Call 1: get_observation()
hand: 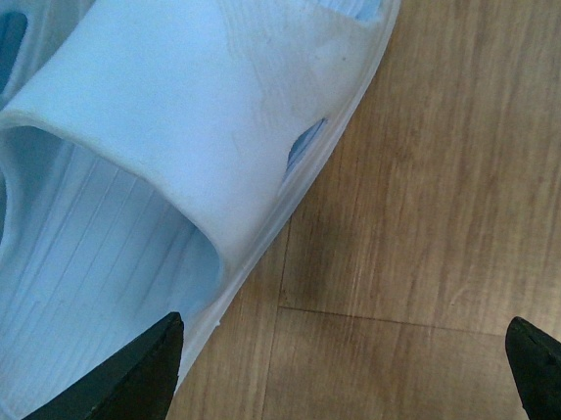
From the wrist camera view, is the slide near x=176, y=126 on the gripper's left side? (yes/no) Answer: yes
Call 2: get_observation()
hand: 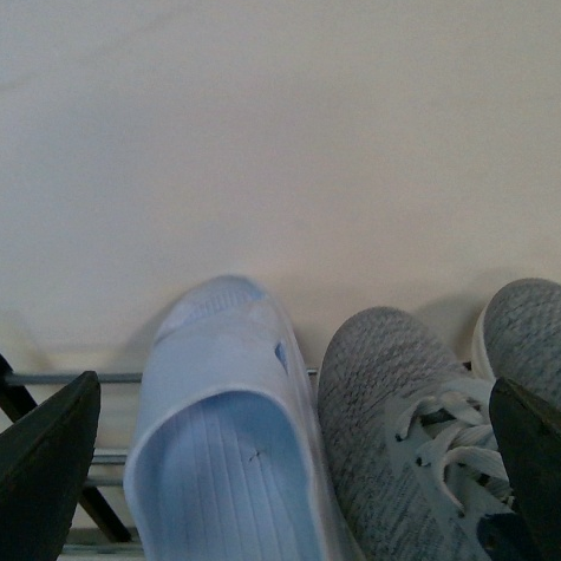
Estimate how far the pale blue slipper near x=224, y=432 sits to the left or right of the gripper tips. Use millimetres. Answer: From here, 26 millimeters to the left.
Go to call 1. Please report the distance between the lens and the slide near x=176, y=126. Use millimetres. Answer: Looks like 104 millimeters.
